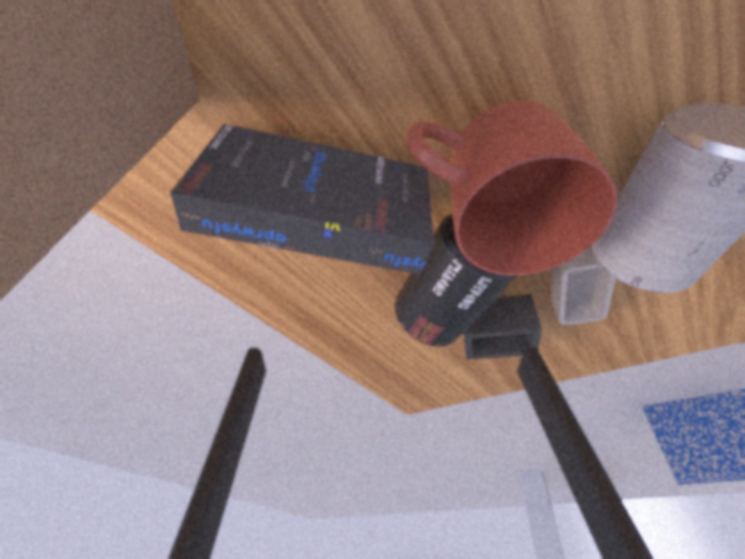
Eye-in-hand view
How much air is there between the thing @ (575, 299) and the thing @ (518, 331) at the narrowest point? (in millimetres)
About 20 millimeters
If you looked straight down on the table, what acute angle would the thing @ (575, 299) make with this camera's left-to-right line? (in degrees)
About 71 deg
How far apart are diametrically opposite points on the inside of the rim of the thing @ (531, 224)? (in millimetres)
About 86 millimeters
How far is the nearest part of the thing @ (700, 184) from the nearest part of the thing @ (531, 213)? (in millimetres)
About 36 millimeters
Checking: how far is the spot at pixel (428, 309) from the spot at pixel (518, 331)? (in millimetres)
About 116 millimeters
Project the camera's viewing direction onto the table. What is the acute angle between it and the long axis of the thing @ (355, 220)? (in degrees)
About 82 deg
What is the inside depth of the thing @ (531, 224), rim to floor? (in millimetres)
About 78 millimeters
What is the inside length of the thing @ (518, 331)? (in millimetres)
About 62 millimeters
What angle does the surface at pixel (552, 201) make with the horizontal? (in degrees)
About 86 deg
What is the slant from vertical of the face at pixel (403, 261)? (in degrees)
About 90 deg
